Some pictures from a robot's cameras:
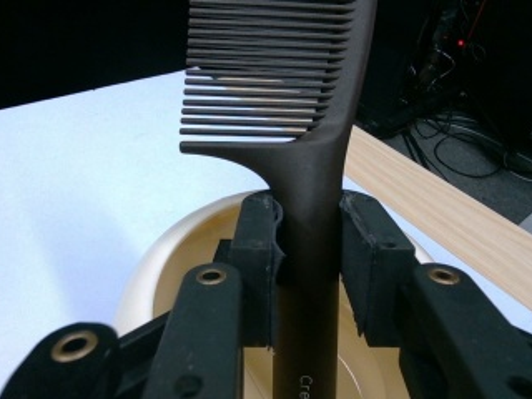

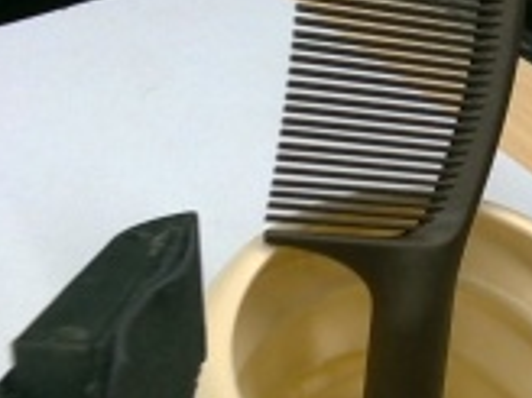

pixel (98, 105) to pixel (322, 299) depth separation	7.7 in
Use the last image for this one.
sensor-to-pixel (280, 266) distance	6.1 in
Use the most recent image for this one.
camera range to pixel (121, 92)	14.8 in
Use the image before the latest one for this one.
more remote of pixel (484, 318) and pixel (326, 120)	pixel (326, 120)
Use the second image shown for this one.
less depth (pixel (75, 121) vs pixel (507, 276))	pixel (507, 276)
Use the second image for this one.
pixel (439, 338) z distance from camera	5.2 in
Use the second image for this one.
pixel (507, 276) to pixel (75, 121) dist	9.8 in
